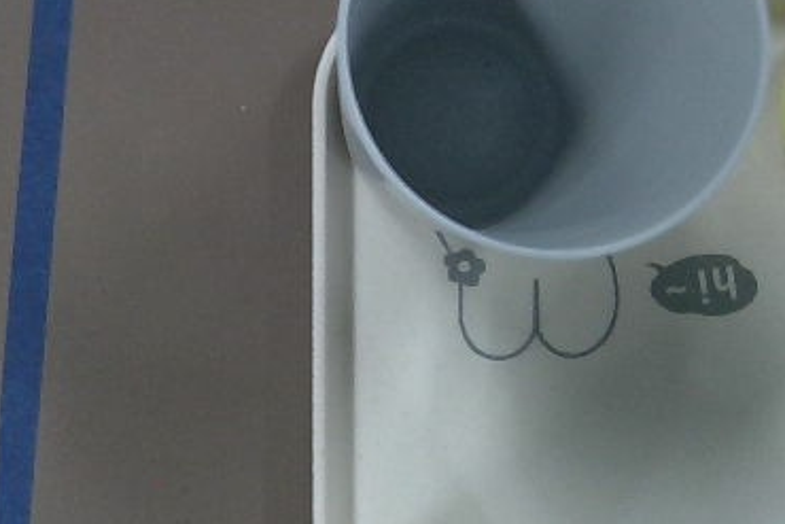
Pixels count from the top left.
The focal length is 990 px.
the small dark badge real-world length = 2.8 cm
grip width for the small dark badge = 1.6 cm
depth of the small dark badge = 25.8 cm
